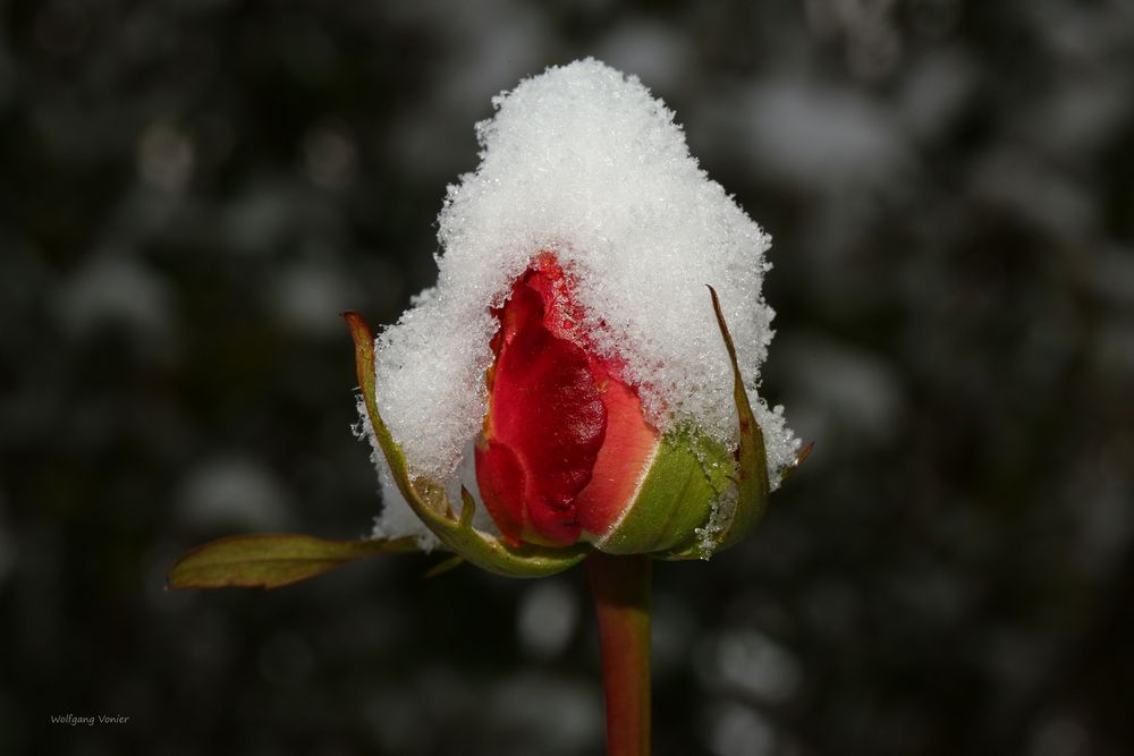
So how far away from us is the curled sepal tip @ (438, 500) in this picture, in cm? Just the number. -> 18.0
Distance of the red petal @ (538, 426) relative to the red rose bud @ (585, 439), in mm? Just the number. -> 4
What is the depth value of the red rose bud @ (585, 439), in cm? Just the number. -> 17.2
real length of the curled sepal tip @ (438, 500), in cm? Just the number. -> 2.9
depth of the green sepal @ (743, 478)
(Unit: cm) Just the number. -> 17.2
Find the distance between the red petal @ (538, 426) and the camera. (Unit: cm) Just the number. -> 17.2
